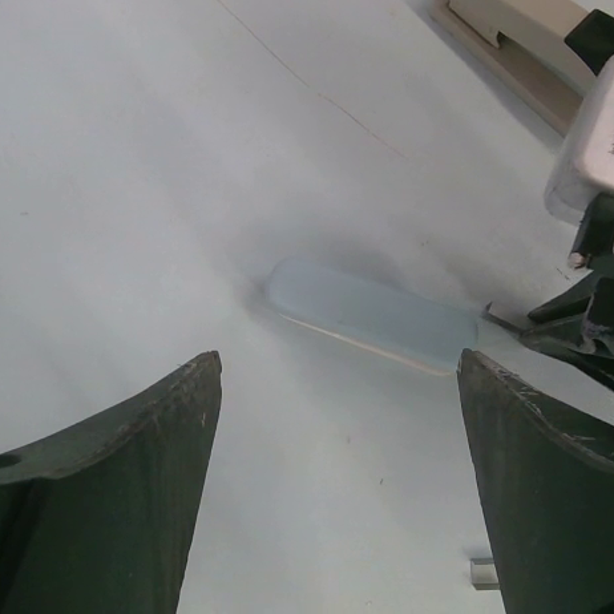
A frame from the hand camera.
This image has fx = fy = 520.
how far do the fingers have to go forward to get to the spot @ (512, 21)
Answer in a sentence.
Along the tool axis, the spot @ (512, 21) sits beyond the tool tip by 0.211 m.
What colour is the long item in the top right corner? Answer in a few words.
beige
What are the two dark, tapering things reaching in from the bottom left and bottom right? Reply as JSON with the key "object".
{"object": "gripper fingers"}
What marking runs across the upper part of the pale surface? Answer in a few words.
a thin reddish-brown line
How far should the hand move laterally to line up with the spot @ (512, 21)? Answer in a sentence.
Lining my fingers up with the spot @ (512, 21) takes a sideways move of 0.094 m right.
